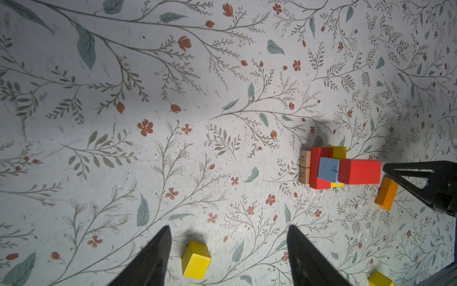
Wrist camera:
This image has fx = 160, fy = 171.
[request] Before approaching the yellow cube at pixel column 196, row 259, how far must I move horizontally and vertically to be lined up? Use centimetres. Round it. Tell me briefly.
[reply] Roughly 4 cm left and 11 cm down.
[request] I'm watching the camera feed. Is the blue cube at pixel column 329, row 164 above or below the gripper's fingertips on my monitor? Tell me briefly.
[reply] The blue cube at pixel column 329, row 164 appears above the gripper's fingertips in the shot.
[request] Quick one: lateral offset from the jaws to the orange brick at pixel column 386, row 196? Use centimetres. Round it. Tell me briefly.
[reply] Should be 33 cm right.
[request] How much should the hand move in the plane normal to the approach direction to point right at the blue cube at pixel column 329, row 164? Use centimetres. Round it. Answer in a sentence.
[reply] It's 14 cm right and 4 cm down.
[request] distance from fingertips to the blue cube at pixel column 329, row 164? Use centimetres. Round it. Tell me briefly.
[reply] 19 cm from the fingertips.
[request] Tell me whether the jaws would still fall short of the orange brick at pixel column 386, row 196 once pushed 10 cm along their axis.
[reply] yes
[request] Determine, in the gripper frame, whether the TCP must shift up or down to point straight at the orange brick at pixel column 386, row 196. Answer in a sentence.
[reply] Shift down.
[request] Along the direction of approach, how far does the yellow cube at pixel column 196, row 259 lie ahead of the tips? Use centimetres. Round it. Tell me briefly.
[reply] 5 cm.
